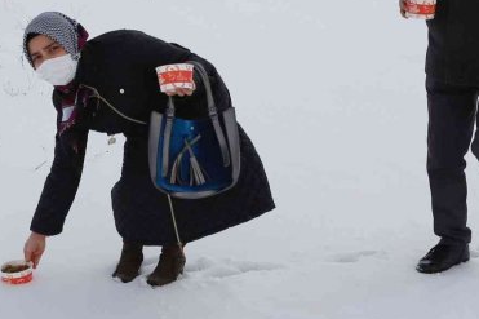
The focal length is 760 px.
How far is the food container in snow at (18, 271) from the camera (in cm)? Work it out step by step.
Edge pixels: (0, 272), (33, 272)
Physical span ≈ 13.4 cm
Apparent span = 33 − 0 = 33 px
Distance = focal length × physical span / apparent span = 760 × 13.4 / 33 = 308.6 cm
